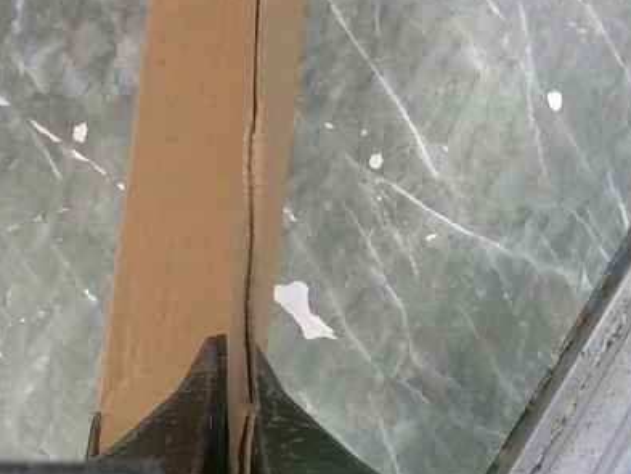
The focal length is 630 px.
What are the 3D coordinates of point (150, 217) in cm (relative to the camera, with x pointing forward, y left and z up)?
(21.3, 5.7, 0.7)

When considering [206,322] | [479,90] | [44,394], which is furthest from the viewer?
[479,90]

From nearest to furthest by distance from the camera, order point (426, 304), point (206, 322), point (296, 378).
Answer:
point (206, 322), point (296, 378), point (426, 304)

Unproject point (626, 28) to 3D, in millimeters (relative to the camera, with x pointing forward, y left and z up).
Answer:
(370, -168, 113)

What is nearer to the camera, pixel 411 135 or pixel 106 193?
pixel 106 193

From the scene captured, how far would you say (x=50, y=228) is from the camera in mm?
270

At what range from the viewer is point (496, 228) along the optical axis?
33.3 centimetres

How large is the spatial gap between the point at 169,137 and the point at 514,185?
0.641ft

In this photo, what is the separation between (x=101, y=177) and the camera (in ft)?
0.918

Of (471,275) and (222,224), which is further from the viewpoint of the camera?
(471,275)

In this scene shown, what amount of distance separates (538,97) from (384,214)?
10.8 cm

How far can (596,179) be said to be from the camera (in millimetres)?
353

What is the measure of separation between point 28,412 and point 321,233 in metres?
0.157

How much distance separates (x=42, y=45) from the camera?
28.0 cm

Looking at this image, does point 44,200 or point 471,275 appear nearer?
point 44,200

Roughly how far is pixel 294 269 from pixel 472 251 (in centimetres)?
9.3

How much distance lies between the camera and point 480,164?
0.334 m

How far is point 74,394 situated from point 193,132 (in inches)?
5.22

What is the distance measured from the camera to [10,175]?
0.880ft

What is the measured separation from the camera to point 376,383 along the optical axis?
304 mm

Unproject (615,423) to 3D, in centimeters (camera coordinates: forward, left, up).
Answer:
(33.8, -15.5, -9.7)

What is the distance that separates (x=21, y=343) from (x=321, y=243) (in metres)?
0.145

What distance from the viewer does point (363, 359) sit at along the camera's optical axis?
0.304 m
